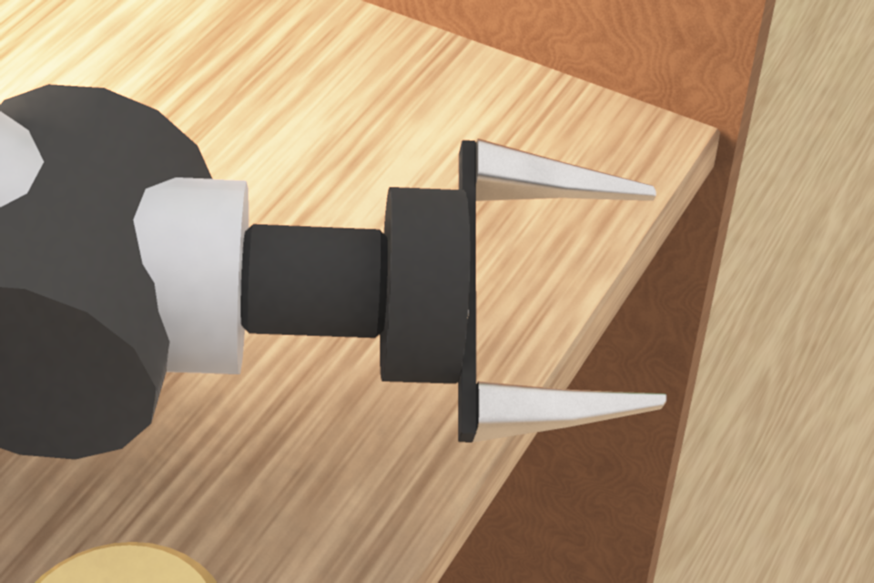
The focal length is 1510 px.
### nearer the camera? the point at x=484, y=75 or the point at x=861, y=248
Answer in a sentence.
It's the point at x=484, y=75.

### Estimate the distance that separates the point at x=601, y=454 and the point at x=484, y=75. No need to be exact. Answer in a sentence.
It's about 0.33 m.

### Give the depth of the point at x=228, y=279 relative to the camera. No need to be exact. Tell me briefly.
0.55 m from the camera.

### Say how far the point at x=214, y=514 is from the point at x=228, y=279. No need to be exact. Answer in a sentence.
That's roughly 0.14 m.

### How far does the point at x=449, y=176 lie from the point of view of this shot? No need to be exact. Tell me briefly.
Estimated at 0.79 m.

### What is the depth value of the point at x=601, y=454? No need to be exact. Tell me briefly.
Depth: 1.07 m.

